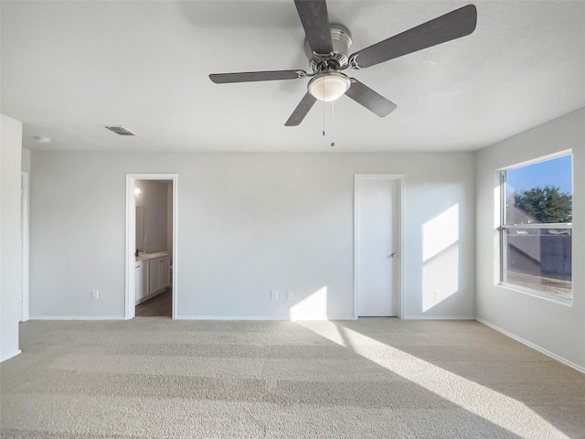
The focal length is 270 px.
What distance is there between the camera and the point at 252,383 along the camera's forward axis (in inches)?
93.0

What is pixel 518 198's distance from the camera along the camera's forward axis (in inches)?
134

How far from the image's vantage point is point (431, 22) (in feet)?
3.56

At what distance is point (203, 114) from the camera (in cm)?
269

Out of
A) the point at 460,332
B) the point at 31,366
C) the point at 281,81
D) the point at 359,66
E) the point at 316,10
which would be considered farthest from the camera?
the point at 460,332

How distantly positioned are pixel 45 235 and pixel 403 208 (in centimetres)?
543

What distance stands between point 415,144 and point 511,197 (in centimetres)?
142

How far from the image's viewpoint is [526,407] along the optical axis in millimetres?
2072

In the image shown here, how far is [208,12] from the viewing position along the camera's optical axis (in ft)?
4.63

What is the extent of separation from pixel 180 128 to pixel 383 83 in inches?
88.3

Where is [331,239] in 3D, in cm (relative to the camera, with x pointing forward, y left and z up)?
(405, -59, -30)

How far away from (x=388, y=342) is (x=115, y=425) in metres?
2.75

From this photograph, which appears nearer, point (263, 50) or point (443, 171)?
point (263, 50)

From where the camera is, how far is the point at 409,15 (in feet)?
4.68

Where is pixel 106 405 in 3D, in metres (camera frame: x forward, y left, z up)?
(2.08, 1.46, -1.46)

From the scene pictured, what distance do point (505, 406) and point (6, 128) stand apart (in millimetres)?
5234

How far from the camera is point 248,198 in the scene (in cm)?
408

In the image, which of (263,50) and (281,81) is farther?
(281,81)

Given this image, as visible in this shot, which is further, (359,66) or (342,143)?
(342,143)

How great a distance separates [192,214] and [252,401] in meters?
2.74

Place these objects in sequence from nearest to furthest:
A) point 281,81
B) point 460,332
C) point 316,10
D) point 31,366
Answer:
point 316,10, point 281,81, point 31,366, point 460,332

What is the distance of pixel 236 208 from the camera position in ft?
13.4

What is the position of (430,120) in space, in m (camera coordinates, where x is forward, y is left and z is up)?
(2.82, -1.46, 1.05)
